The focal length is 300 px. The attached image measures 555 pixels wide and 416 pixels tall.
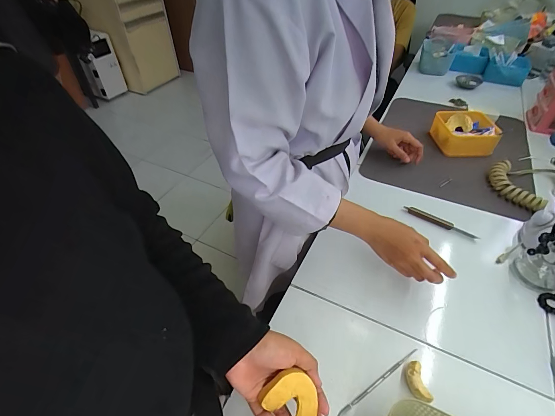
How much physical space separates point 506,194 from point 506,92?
633mm

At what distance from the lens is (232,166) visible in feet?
1.344

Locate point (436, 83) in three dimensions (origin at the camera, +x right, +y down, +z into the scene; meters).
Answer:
(0.589, -0.461, 1.126)

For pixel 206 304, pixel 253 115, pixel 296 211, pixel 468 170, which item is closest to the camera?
pixel 206 304

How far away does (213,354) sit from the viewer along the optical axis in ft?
1.039

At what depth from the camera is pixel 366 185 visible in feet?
2.396

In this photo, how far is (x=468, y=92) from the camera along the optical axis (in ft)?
3.624

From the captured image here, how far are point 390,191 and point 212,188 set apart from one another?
1.277 meters

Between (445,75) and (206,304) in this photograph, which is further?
(445,75)

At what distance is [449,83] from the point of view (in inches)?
44.18

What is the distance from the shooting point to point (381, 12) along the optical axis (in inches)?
19.13

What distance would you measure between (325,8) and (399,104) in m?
0.785

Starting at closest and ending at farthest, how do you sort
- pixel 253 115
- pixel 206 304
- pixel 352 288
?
pixel 206 304 → pixel 253 115 → pixel 352 288

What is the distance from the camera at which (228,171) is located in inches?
16.71

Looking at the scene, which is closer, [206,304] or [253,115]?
[206,304]

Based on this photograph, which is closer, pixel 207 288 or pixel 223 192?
pixel 207 288

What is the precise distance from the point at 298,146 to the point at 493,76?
3.516 feet

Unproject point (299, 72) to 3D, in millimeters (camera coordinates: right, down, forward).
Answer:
(27, -166, 375)

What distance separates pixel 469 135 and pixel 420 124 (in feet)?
1.190

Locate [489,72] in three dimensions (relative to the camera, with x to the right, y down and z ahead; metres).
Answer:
(0.775, -0.497, 1.114)

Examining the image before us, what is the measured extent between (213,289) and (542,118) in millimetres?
1033

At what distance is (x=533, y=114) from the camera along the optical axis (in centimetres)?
89.4

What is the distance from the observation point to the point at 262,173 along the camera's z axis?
420mm
